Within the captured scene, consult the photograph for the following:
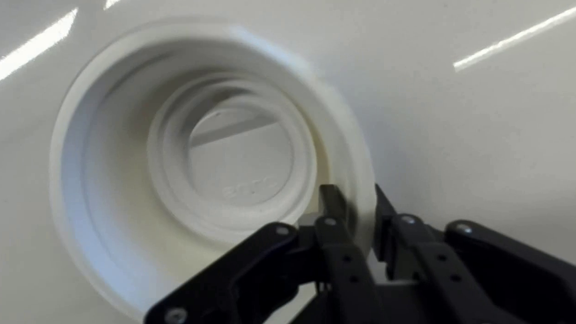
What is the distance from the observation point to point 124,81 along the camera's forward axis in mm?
157

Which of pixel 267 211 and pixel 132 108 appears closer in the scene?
pixel 132 108

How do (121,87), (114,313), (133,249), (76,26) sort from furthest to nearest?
(114,313) → (76,26) → (133,249) → (121,87)

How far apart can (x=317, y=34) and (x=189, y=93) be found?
0.076 meters

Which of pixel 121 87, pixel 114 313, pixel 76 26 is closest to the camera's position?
pixel 121 87

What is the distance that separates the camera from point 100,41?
8.08 inches

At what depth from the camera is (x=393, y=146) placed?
0.188 meters

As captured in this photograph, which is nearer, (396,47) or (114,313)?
(396,47)

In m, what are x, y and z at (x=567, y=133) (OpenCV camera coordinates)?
(0.144, -0.015, 0.173)

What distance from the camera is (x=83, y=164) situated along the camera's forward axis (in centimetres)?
16.7

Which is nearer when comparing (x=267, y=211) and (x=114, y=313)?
(x=267, y=211)

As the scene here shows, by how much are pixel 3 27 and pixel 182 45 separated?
0.513 ft

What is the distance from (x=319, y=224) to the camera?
0.413ft

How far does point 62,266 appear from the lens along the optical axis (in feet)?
0.805

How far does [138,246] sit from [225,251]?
4.7 centimetres

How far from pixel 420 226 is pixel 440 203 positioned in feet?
0.250

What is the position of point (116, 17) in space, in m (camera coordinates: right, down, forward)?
(-0.101, -0.085, 0.201)

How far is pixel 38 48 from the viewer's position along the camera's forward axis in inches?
8.36

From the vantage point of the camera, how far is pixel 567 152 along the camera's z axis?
17.5 cm

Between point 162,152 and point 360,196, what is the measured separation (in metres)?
0.114

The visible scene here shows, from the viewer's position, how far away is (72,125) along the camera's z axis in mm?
156

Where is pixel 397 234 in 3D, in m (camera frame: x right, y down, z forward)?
(0.039, 0.026, 0.121)

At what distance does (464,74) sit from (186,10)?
0.511 feet
